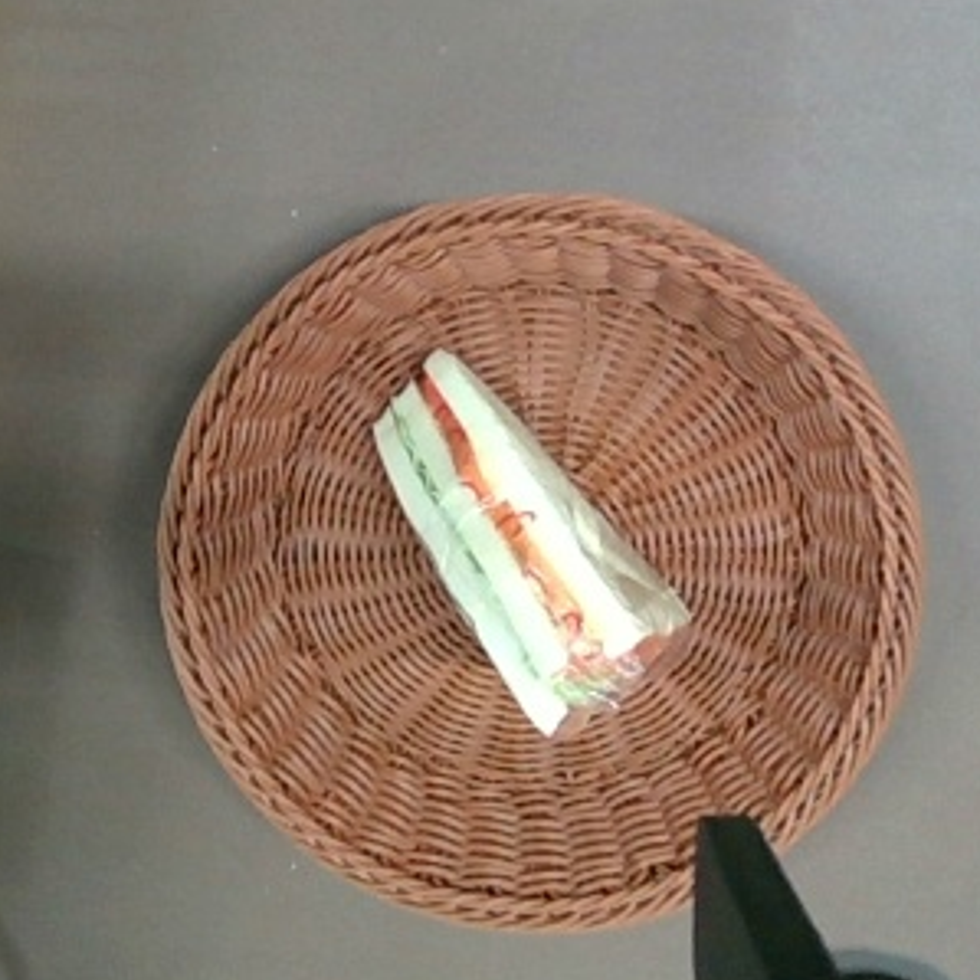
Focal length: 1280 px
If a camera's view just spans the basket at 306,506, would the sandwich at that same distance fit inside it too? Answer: yes
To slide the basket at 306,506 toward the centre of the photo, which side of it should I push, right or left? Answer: left
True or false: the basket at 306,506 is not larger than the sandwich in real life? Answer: false
